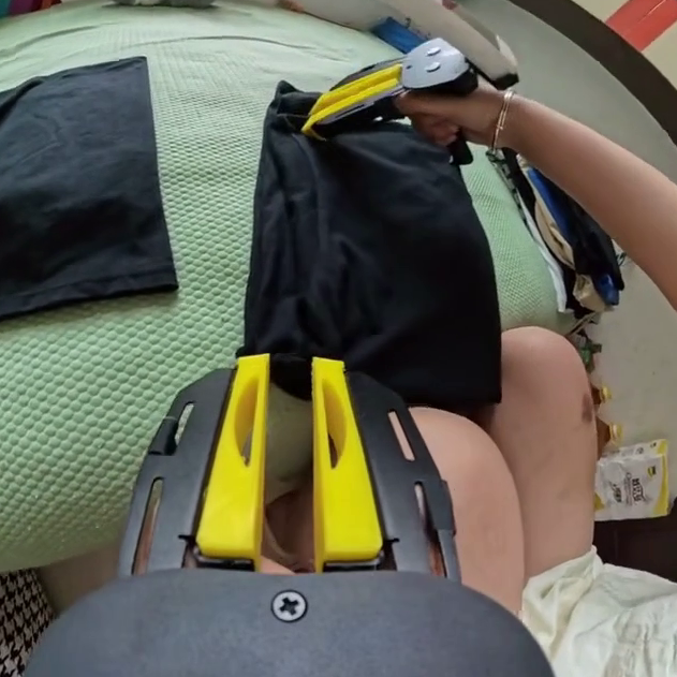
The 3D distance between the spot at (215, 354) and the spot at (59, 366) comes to 11.3cm.
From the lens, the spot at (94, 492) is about 13.9cm away.
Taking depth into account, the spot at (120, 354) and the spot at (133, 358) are 1.0cm apart.
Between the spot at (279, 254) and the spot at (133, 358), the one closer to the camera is the spot at (133, 358).
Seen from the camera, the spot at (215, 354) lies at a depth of 21.0cm.
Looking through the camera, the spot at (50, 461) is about 12.3cm away.
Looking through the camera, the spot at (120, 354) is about 17.1cm away.
